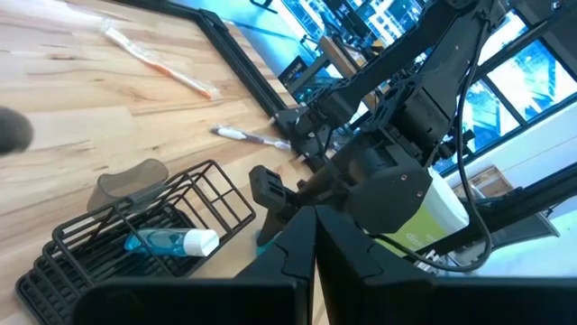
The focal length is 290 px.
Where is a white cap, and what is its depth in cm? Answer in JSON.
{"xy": [201, 238], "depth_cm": 24.3}
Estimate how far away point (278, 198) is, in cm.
32.5
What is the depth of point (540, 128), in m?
3.678
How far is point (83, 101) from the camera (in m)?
0.351
